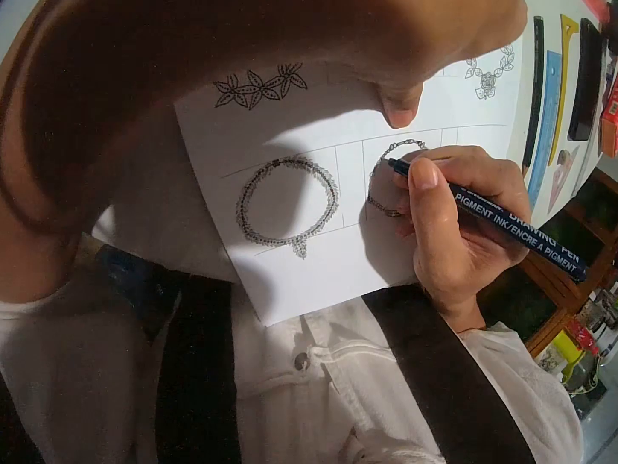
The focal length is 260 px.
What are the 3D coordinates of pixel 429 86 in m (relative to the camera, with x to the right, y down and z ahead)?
(0.068, -0.085, 0.124)

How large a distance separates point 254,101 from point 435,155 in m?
0.097

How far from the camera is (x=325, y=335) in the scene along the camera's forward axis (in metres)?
0.198

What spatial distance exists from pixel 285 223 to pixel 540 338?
0.845 metres

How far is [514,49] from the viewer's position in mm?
106

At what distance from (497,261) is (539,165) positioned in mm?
181

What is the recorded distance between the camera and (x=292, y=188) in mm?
142

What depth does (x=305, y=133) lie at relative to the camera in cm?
12.5

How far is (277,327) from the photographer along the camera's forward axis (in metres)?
0.206

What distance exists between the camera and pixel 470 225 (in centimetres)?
12.6

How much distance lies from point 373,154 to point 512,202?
0.268 feet

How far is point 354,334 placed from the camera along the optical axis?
0.209 metres

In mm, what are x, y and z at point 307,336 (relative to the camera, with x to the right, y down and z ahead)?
(-3, 90, 215)

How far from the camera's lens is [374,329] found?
0.209 meters

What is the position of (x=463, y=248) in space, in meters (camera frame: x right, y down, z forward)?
(0.082, 0.010, 0.124)

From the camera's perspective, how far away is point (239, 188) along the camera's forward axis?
132 mm
